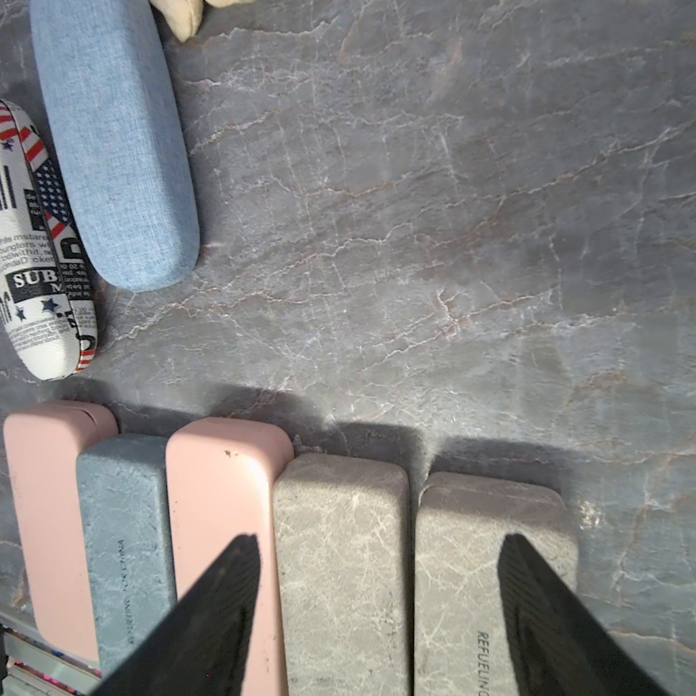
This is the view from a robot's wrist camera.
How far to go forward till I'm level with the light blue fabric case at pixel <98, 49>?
15.7 centimetres along the approach axis.
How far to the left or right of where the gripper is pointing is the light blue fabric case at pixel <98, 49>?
Looks like 13.2 centimetres left.
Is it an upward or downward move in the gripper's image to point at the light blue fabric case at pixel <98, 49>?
The gripper should go up.
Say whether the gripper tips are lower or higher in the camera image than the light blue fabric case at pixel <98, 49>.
The gripper tips are lower in the camera image.
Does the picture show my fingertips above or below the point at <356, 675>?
The fingertips appear above the point at <356, 675> in the picture.
